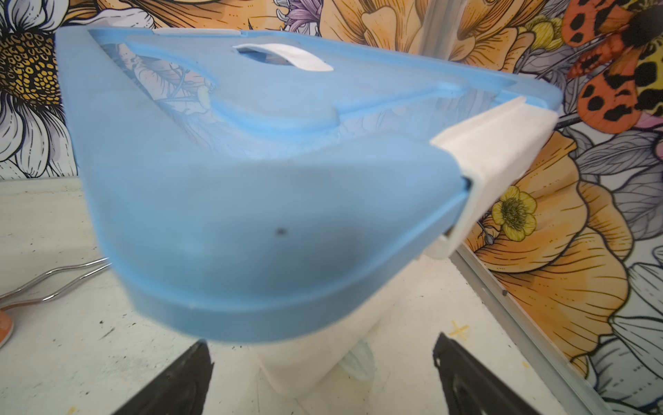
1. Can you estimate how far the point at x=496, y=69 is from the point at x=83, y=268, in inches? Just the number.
21.1
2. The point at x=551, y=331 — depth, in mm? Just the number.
263
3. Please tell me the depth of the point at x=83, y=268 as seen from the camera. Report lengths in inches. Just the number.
9.6
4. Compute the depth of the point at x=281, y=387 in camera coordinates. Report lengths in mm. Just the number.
171
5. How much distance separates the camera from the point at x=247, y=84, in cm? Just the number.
11.4
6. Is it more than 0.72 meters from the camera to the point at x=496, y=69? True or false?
false
